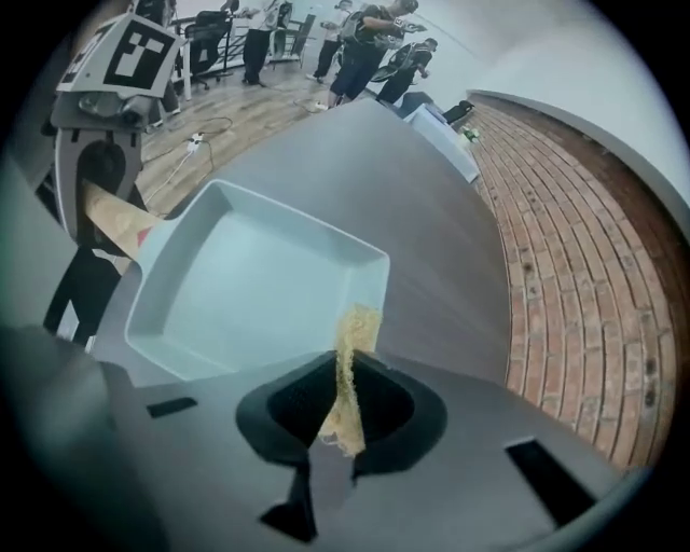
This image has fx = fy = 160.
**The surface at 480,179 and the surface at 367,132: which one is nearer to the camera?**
The surface at 367,132.

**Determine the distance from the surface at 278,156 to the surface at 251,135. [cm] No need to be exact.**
157 cm.

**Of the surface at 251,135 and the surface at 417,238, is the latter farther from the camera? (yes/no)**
No.

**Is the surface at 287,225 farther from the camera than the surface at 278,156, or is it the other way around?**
The surface at 278,156.

